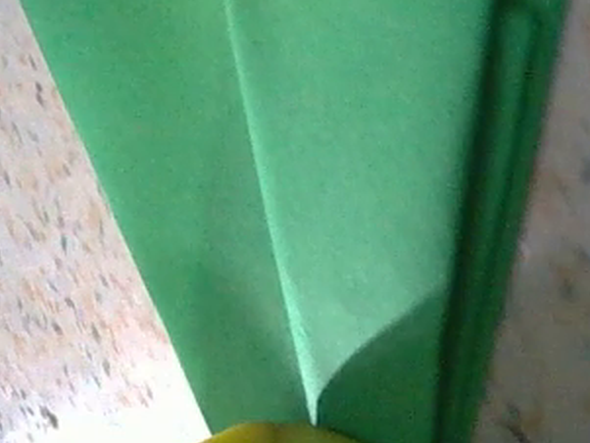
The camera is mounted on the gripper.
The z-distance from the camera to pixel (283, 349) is 9.2 cm.
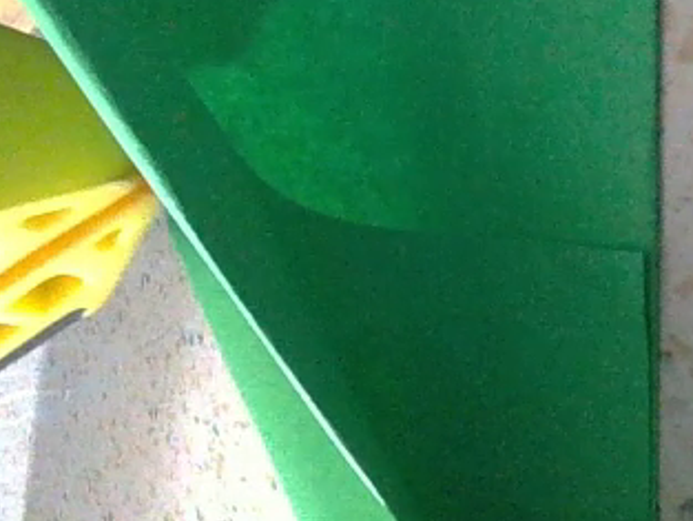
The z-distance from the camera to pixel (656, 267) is 8.0 cm.
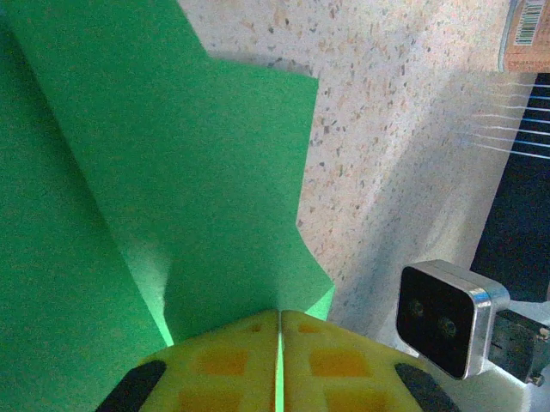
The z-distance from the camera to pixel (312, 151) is 10.9 cm.
